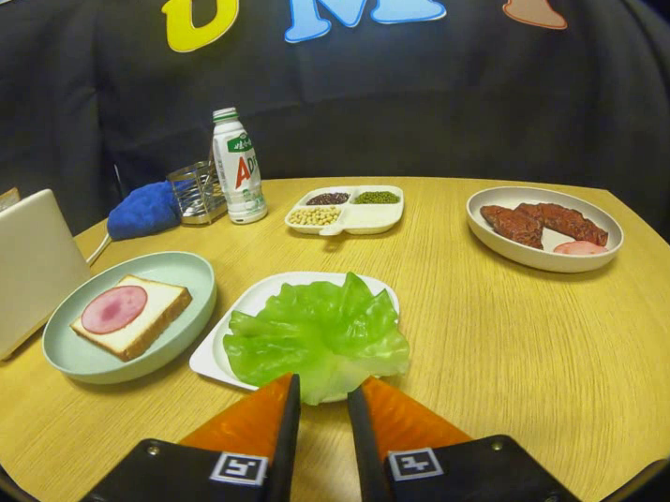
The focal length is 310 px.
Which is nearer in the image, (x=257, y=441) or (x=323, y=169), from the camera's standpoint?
(x=257, y=441)

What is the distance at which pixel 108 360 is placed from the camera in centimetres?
20.2

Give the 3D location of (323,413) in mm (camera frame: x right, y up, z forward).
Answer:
(-6, -114, 164)

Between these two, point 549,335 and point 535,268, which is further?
point 535,268

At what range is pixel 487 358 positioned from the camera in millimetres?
184

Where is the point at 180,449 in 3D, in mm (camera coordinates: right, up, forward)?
(-45, -67, 63)

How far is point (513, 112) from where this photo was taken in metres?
0.472

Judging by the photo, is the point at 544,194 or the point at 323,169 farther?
the point at 323,169

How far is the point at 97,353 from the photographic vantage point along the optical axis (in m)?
0.208

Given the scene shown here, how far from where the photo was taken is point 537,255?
0.250 metres

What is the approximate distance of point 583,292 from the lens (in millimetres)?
219

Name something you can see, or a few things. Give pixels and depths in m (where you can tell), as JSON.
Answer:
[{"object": "white bottle", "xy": [239, 168], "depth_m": 0.425}, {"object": "cream toaster", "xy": [7, 273]}, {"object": "white tray", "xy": [210, 356], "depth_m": 0.200}, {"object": "leafy greens", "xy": [319, 336]}, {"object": "pale green plate", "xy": [90, 361], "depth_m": 0.197}, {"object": "blue cloth", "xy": [144, 210], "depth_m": 0.480}]

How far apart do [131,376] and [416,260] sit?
292 millimetres

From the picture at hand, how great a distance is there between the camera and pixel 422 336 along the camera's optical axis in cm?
21.6

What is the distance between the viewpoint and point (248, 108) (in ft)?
2.107

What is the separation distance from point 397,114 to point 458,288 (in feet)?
1.504

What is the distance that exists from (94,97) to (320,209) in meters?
1.152

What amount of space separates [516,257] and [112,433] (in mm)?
399
